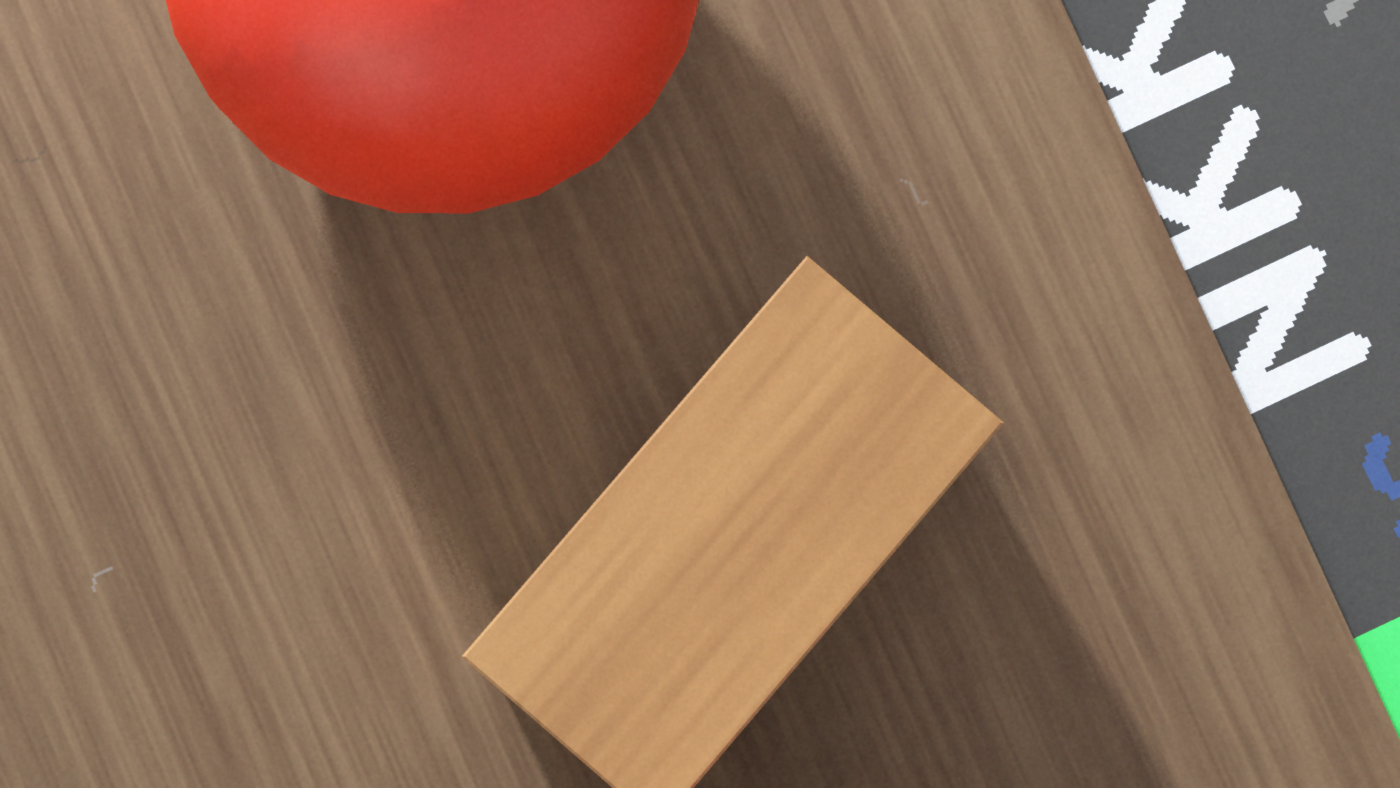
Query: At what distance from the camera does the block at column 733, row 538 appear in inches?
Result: ~13.8 inches
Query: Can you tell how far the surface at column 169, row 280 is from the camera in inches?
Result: ~15.7 inches
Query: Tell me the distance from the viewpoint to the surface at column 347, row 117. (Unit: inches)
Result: ~13.8 inches
